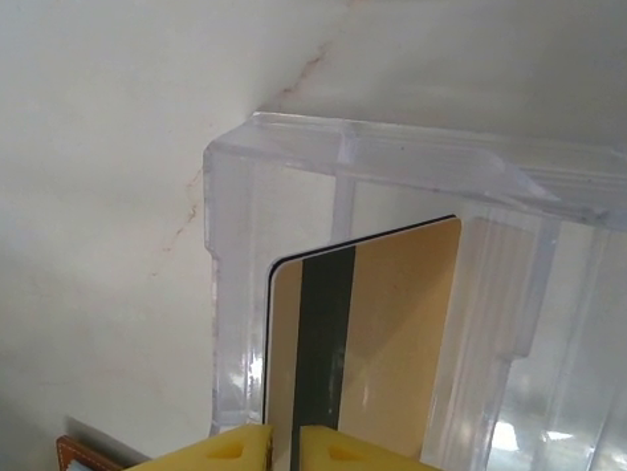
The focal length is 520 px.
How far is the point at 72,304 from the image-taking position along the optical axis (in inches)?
8.28

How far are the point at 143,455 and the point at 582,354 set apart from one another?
0.176 metres

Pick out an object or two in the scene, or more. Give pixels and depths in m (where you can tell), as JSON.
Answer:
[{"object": "clear stand", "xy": [495, 182]}, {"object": "credit card", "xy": [400, 328], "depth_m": 0.117}]

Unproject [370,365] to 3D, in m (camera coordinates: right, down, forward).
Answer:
(0.012, 0.027, 0.110)

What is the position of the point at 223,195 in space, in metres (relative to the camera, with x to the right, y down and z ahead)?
(-0.029, -0.012, 0.164)

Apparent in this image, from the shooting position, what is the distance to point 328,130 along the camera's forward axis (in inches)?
5.66

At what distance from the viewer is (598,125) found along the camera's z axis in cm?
11.8

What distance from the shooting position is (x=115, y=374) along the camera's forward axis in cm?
21.0

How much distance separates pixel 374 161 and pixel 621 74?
0.056m

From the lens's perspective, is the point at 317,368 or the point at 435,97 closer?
the point at 317,368

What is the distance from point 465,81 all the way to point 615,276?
0.185 feet

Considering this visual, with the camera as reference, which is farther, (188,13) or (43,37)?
(43,37)

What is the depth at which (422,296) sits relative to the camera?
121 millimetres

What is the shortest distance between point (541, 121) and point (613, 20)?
0.023 metres

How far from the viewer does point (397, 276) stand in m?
0.110

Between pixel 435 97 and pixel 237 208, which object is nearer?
pixel 435 97

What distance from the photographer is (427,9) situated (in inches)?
4.97

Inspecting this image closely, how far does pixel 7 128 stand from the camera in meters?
0.199
